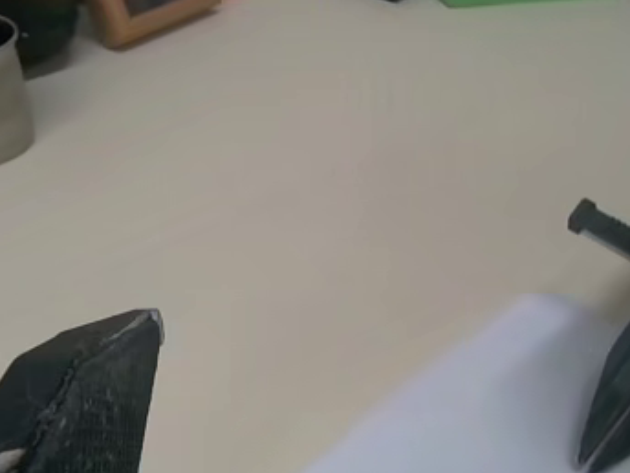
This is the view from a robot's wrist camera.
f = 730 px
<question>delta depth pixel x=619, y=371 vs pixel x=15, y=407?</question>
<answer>around 23 cm</answer>
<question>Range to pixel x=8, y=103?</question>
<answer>around 50 cm</answer>
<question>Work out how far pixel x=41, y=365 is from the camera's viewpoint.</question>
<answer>around 8 cm</answer>
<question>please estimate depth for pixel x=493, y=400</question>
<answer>around 33 cm</answer>
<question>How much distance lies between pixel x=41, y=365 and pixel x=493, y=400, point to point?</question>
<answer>around 28 cm</answer>
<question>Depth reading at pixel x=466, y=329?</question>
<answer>around 37 cm</answer>
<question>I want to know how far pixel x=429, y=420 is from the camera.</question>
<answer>around 32 cm</answer>
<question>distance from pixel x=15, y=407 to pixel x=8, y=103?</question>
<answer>around 48 cm</answer>
